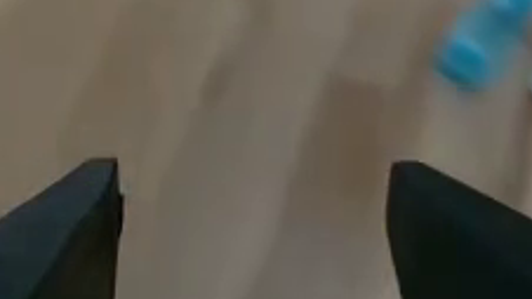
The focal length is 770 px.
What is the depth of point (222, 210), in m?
0.281
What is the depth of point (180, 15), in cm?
32.5
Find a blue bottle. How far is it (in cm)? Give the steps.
Location: (471, 57)
Endpoints: (473, 2), (520, 37)
Apparent size = sqrt((520 - 473)^2 + (37 - 2)^2) = 59 px
Real size: about 2.4 cm
Depth = focal length * real size / apparent size = 770 * 2.4 / 59 = 31.3 cm
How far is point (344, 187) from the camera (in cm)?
29.0
